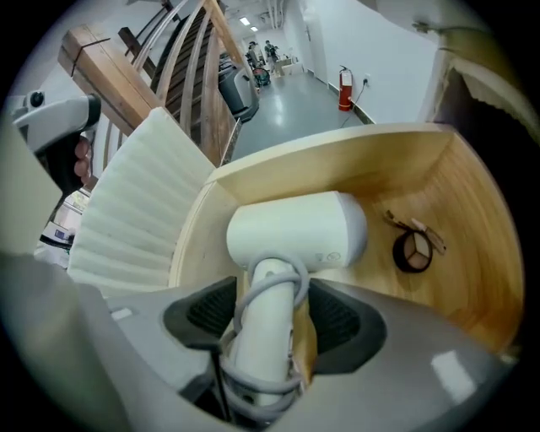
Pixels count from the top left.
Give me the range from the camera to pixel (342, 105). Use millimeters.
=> Roughly 1035 mm from the viewpoint.
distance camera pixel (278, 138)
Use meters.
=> Depth: 1.163 m.
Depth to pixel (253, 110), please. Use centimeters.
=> About 144.1 cm from the camera.
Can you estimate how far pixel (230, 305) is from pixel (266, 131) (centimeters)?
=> I'd say 158.1 cm.
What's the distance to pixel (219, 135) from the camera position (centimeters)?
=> Close to 101.9 cm.
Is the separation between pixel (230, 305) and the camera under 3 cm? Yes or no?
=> No.
